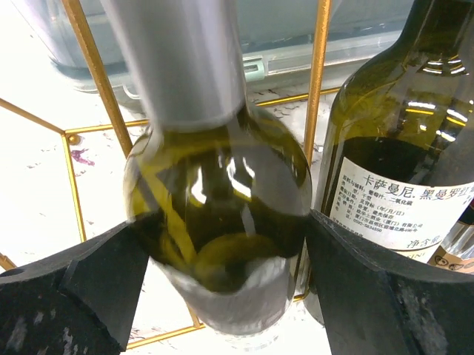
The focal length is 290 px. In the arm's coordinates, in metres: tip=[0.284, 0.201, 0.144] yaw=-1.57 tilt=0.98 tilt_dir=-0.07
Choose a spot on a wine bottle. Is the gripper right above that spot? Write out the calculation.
Wine bottle: pixel (218, 183)
Going straight down, the gripper lands at: (227, 217)
Offset right in the image ≈ -0.006 m
Offset up in the image ≈ 0.012 m
Image right, in the arm's axes = (cos(yaw), sin(yaw)) = (cos(-1.57), sin(-1.57)) = (0.001, -1.000)
Image up, in the arm's axes = (-sin(yaw), cos(yaw)) = (1.000, 0.001)
Move = offset right · image right + offset up · image up = -0.006 · (0.001, -1.000) + 0.012 · (1.000, 0.001) = (0.012, 0.006) m
New position = tip + move = (0.284, 0.201) + (0.012, 0.006) = (0.296, 0.207) m
Length of the move = √(0.012² + 0.006²) = 0.013 m
Lined up (within 0.02 m)? 0.013 < 0.02, so yes
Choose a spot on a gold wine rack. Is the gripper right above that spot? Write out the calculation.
Gold wine rack: pixel (76, 14)
Going straight down, the gripper lands at: (227, 217)
Offset right in the image ≈ -0.048 m
Offset up in the image ≈ 0.063 m
Image right, in the arm's axes = (cos(yaw), sin(yaw)) = (cos(-1.57), sin(-1.57)) = (0.001, -1.000)
Image up, in the arm's axes = (-sin(yaw), cos(yaw)) = (1.000, 0.001)
Move = offset right · image right + offset up · image up = -0.048 · (0.001, -1.000) + 0.063 · (1.000, 0.001) = (0.063, 0.048) m
New position = tip + move = (0.284, 0.201) + (0.063, 0.048) = (0.347, 0.249) m
Length of the move = √(0.063² + 0.048²) = 0.079 m
Lined up (within 0.02 m)? 0.079 ≥ 0.02, so no
